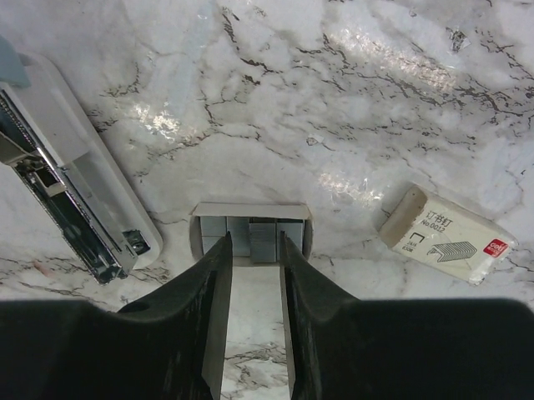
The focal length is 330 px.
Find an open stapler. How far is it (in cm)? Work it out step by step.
Position in the image: (76, 187)
Edge pixels: (22, 182), (98, 135)
Apparent size = √((98 - 22)² + (182 - 135)²) = 89 px
True size ≈ 3.5 cm
Depth = focal length · true size / apparent size = 330 · 3.5 / 89 = 13.0 cm
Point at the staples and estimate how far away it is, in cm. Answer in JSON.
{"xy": [251, 234], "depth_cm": 15.6}
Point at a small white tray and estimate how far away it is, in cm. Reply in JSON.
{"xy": [251, 211], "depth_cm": 15.6}
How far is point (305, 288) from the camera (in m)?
0.087
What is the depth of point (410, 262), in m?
0.178
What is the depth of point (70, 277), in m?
0.182
